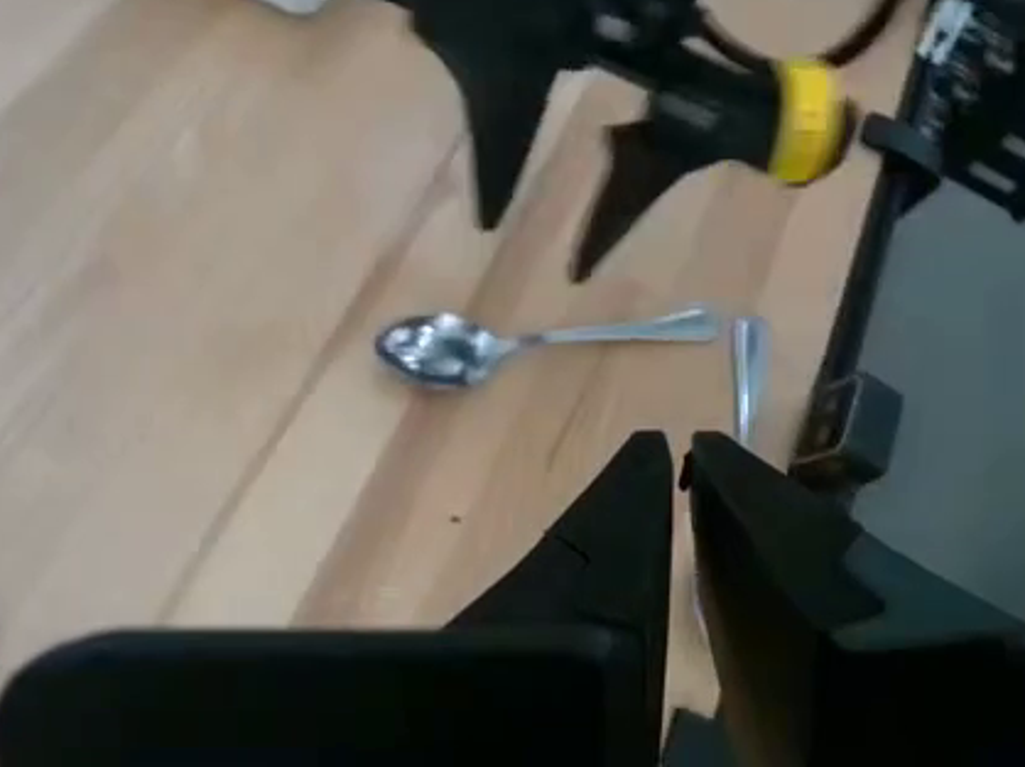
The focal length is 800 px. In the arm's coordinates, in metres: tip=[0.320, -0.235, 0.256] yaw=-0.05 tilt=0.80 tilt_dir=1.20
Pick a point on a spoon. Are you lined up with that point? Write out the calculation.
Spoon: pixel (449, 344)
Going straight down, the gripper lands at: (438, 604)
Error right in the picture ≈ -0.005 m
Error up in the picture ≈ 0.114 m
Picture right, in the arm's axes = (cos(yaw), sin(yaw)) = (cos(-0.05), sin(-0.05)) = (0.999, -0.050)
Picture up, in the arm's axes = (-sin(yaw), cos(yaw)) = (0.050, 0.999)
Move = error right * picture right + error up * picture up = -0.005 * (0.999, -0.050) + 0.114 * (0.050, 0.999) = (0.001, 0.114) m
New position = tip + move = (0.320, -0.235) + (0.001, 0.114) = (0.321, -0.121) m
Length of the move = sqrt(0.001^2 + 0.114^2) = 0.114 m
Lined up (within 0.02 m)? 0.114 >= 0.02, so no
